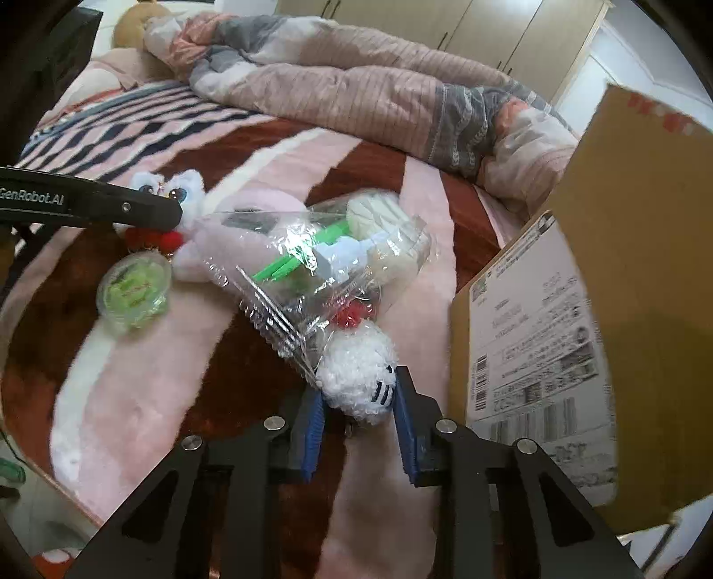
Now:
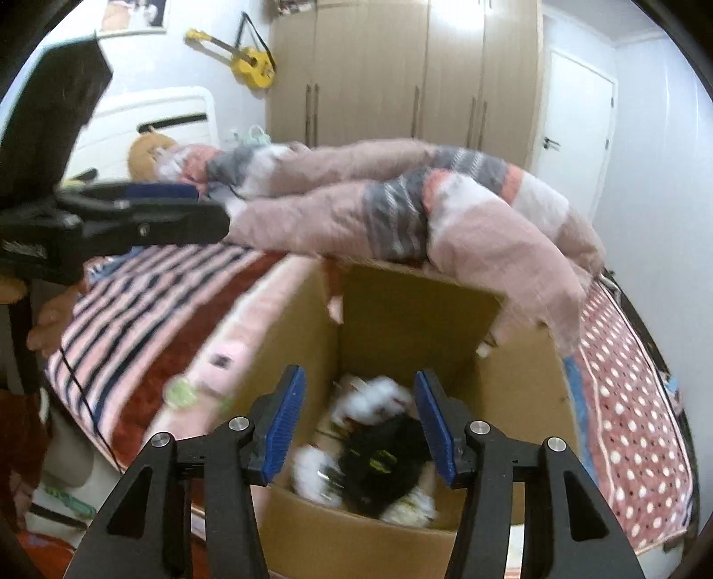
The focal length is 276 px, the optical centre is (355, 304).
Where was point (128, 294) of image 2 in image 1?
[75, 147]
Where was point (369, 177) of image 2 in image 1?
[435, 75]
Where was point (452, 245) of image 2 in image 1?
[552, 170]
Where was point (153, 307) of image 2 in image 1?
[108, 156]
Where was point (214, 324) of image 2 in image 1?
[217, 178]
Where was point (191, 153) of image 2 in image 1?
[199, 14]
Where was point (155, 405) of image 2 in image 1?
[81, 321]
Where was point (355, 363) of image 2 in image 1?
hidden
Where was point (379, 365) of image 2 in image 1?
hidden
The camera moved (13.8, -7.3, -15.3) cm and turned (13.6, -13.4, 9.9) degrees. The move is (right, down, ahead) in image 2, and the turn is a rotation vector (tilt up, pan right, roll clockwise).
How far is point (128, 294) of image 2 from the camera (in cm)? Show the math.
Same point in image 1: (75, 147)
Lens distortion: too large to triangulate
Depth by eye ≈ 45.0 cm
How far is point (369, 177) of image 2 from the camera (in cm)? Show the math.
Same point in image 1: (435, 75)
Lens distortion: too large to triangulate
Depth by eye ≈ 56.4 cm
